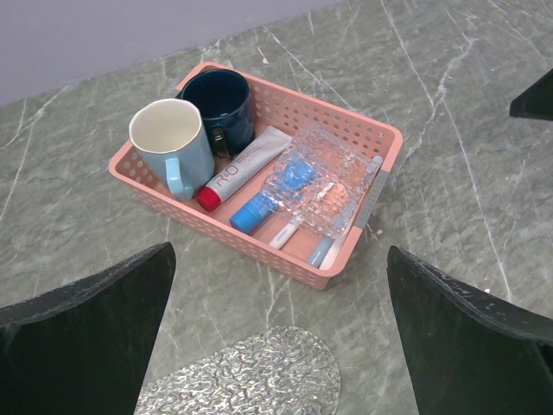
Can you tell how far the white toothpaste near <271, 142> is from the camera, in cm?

Estimated at 53.1 centimeters.

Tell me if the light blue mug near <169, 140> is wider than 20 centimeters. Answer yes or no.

no

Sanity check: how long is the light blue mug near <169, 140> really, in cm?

Best guess, 11.4 centimeters.

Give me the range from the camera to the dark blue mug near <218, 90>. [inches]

Around 20.2 inches.

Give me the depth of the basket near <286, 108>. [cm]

I'd estimate 50.9 centimeters.

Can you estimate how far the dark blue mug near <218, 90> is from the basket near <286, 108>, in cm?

roughly 9.8 centimeters

